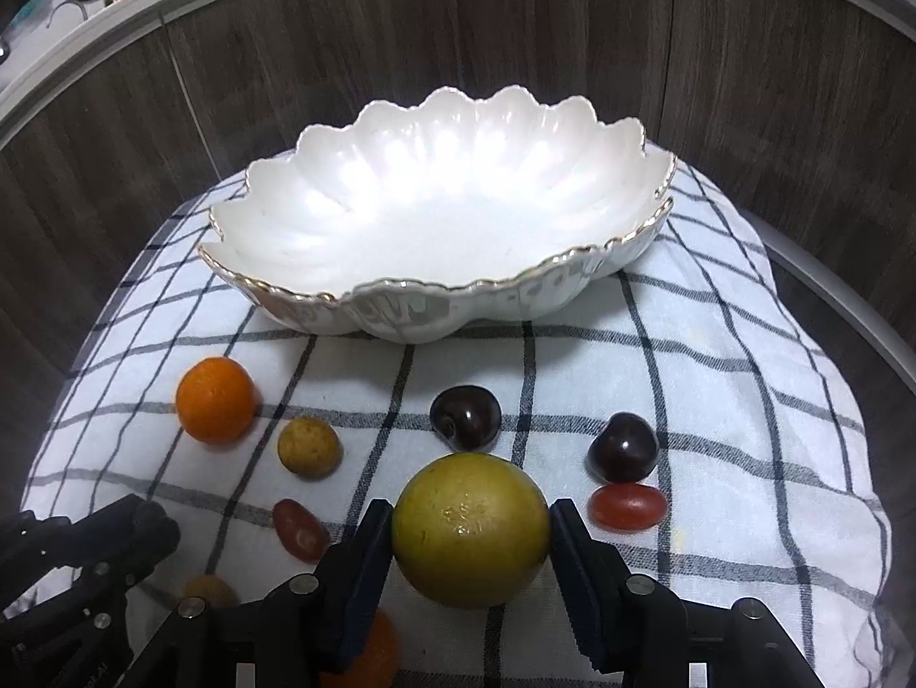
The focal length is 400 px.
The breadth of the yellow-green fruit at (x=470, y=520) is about 4 cm.
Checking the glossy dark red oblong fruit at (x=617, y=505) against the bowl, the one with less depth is the glossy dark red oblong fruit.
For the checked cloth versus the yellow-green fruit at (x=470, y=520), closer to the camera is the yellow-green fruit.
